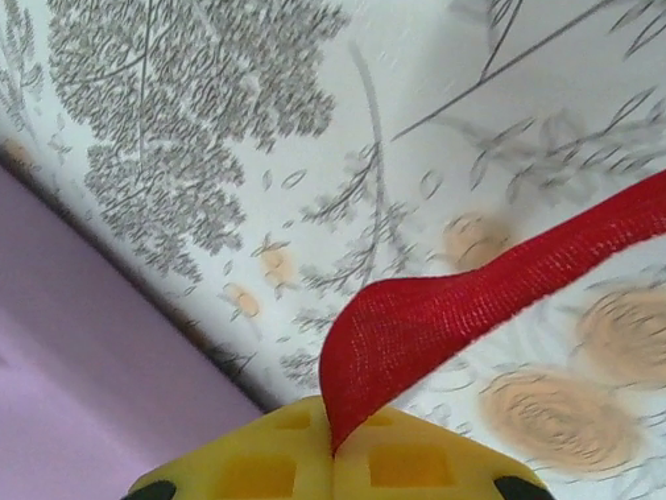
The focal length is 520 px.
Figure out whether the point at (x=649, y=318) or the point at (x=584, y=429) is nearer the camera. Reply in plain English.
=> The point at (x=649, y=318) is in front.
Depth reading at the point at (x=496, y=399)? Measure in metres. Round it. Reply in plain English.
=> Close to 0.15 m.
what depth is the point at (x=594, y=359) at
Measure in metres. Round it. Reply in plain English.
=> 0.12 m or so.
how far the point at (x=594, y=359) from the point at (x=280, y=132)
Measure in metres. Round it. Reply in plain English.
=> Roughly 0.09 m.
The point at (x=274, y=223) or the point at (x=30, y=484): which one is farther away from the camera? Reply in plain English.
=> The point at (x=30, y=484) is the more distant one.
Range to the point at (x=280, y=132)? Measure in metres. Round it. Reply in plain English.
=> Maybe 0.13 m.
